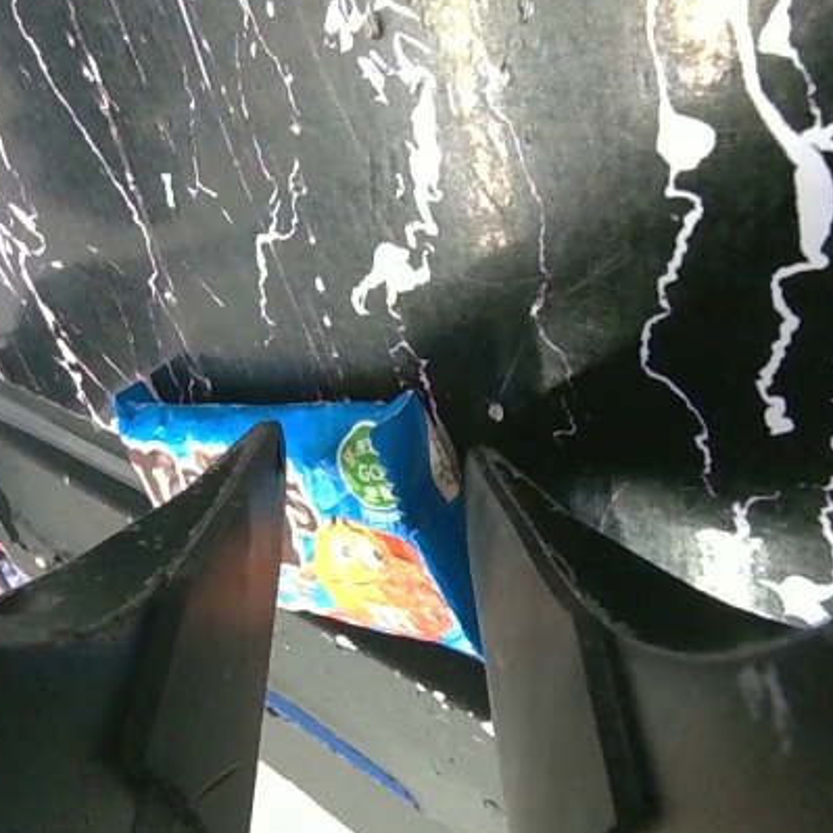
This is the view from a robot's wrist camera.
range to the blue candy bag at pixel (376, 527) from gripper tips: 0.014 m
